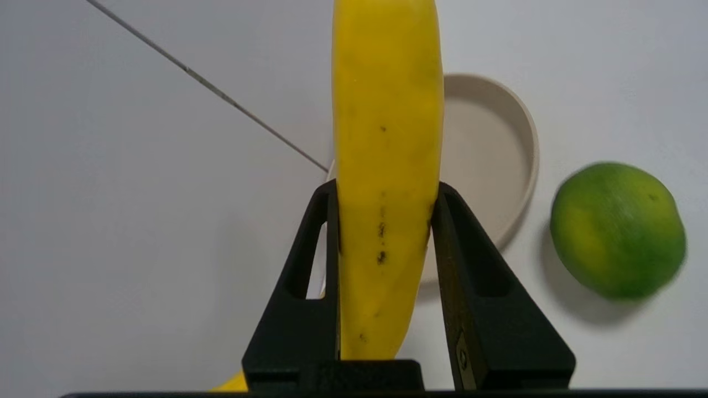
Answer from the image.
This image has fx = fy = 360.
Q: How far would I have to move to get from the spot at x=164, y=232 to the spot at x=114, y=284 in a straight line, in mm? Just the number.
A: 54
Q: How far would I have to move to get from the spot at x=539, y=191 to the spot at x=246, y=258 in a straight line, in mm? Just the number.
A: 271
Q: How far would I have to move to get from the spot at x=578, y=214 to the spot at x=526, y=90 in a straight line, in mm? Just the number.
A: 158
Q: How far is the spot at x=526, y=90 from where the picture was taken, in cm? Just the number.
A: 32
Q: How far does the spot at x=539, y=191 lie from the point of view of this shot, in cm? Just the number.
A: 28
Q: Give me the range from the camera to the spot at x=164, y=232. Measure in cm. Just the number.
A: 31
